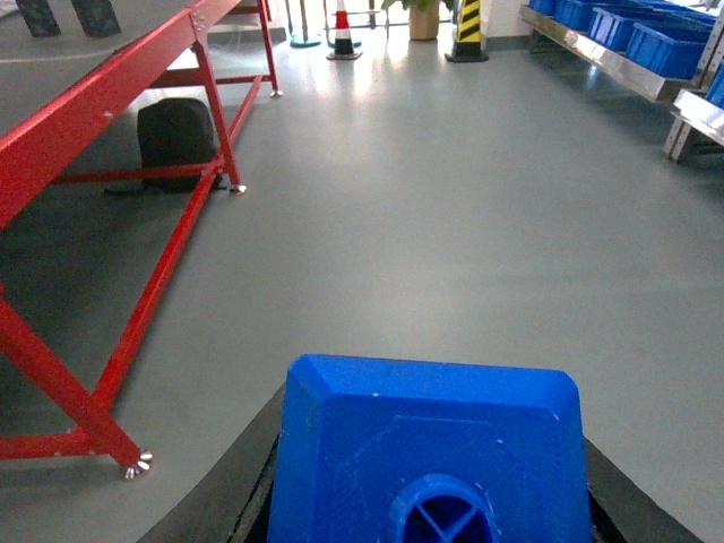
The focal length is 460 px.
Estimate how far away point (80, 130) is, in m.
0.96
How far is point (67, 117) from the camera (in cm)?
92.2
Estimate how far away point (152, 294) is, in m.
1.43
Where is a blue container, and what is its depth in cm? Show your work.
Pixel: (401, 451)
Opposite edges: (278, 449), (583, 449)
Apparent size = 583 - 278 = 305 px
Real size ≈ 4.5 cm
Distance = focal length × real size / apparent size = 460 × 4.5 / 305 = 6.8 cm
